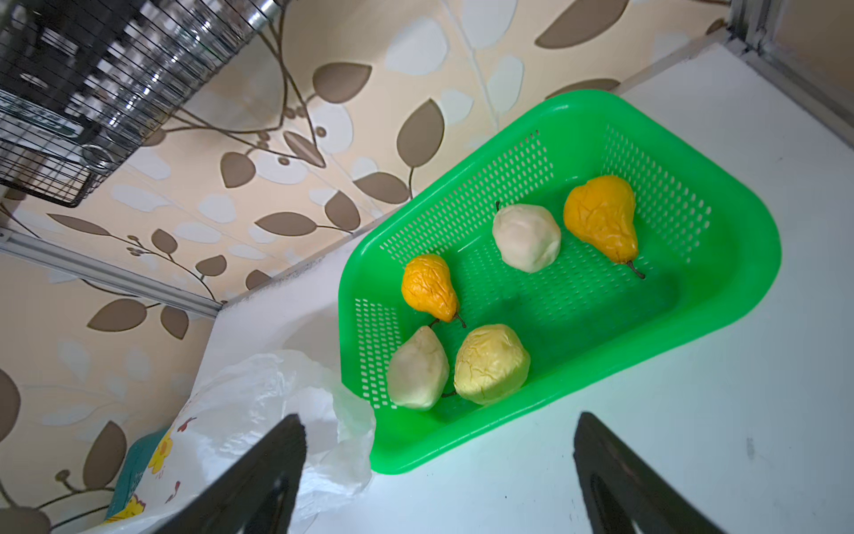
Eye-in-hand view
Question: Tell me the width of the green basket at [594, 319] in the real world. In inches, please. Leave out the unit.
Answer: 10

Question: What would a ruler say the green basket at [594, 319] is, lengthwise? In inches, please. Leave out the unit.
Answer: 15

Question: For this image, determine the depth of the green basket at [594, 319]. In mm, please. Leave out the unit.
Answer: 303

